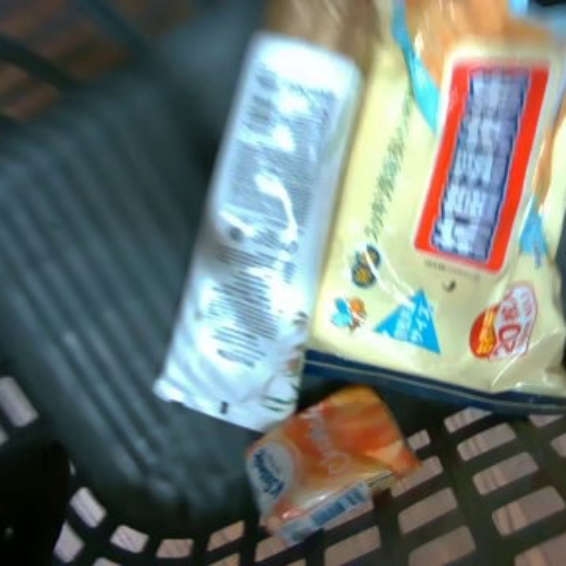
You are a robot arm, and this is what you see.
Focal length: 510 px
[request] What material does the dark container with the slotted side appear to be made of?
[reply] It appears to be made of plastic.
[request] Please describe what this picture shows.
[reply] The picture shows a dark basket holding a cream-coloured package with a red-framed label, a long white packet with printed text, and a small orange package.
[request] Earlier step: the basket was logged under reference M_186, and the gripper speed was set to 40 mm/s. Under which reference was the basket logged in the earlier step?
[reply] M_186
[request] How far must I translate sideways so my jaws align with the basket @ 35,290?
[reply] 158 mm to the left
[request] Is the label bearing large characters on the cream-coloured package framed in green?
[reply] No, it is framed in red.
